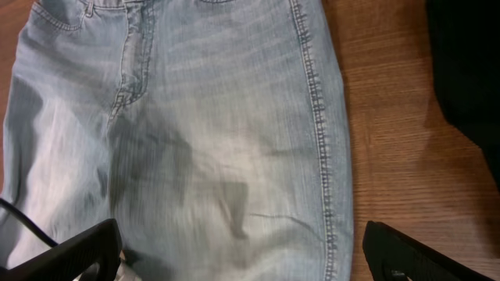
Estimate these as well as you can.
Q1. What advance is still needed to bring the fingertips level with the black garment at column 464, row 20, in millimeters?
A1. approximately 143 mm

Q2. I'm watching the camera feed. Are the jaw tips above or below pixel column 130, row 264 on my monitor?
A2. above

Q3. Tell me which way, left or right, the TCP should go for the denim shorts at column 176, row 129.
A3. left

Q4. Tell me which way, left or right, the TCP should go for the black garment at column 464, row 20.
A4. right

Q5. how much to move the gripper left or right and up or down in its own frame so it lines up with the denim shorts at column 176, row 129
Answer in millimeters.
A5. left: 85 mm, then down: 41 mm

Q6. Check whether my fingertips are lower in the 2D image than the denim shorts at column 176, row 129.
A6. yes

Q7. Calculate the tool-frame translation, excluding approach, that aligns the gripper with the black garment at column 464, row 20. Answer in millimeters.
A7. right: 165 mm, then up: 74 mm

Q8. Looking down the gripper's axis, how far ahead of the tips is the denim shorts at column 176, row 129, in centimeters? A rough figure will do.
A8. approximately 20 cm

